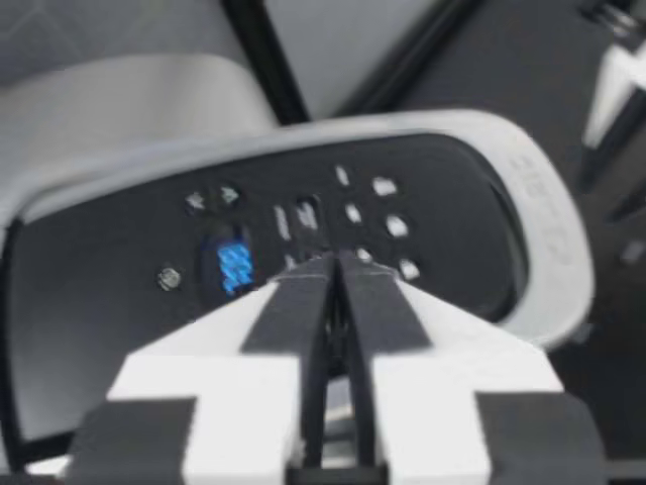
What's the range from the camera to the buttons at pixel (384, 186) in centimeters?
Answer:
roughly 22.3 centimeters
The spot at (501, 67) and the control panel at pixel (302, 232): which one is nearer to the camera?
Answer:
the control panel at pixel (302, 232)
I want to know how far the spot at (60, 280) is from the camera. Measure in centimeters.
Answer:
roughly 22.1 centimeters
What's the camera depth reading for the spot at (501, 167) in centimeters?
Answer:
roughly 23.1 centimeters
